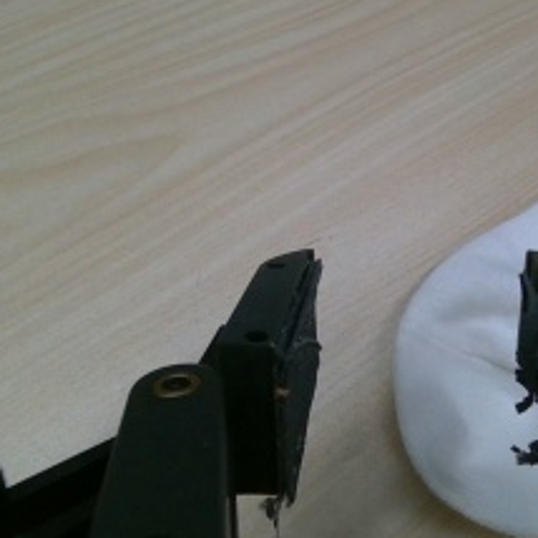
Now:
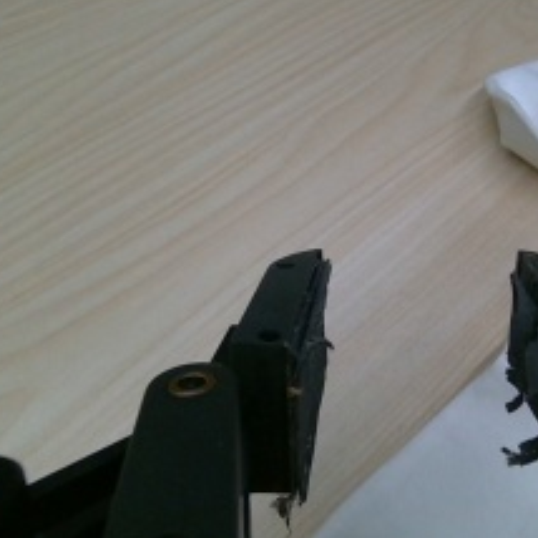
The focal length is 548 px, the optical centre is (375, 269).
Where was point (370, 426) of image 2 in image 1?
[490, 199]
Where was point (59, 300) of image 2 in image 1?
[202, 76]
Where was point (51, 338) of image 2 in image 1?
[198, 103]
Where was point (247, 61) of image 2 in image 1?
out of view
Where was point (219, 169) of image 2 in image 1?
out of view
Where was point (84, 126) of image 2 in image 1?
out of view
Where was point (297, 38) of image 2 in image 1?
out of view
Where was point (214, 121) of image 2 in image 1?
out of view
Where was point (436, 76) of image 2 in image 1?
out of view
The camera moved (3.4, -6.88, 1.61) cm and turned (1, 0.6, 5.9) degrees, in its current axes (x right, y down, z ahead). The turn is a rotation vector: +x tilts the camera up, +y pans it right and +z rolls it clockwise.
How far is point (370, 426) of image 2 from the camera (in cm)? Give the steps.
Match in image 1: (490, 199)
Lens distortion: small
With the camera's turn undone = (490, 199) rotated by (-1, -0.6, -5.9) degrees = (477, 198)
Disparity in y = 198 − 426 = -228 px
Pixels from centre = 198 − 269 = -71 px
Depth = (focal length × move down − pixels from centre × move ahead) / disparity = (548 × (-6.88) − (-71) × 1.61) / (-228) = (-3770.24 − (-114.31)) / (-228) = -3655.93 / (-228) = 16.0 cm
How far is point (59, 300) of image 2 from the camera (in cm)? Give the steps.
Match in image 1: (202, 76)
Lens distortion: small
With the camera's turn undone = (202, 76) rotated by (-1, -0.6, -5.9) degrees = (178, 105)
Disparity in y = 105 − 300 = -195 px
Pixels from centre = 105 − 269 = -164 px
Depth = (focal length × move down − pixels from centre × move ahead) / disparity = (548 × (-6.88) − (-164) × 1.61) / (-195) = (-3770.24 − (-264.04)) / (-195) = -3506.2 / (-195) = 18.0 cm
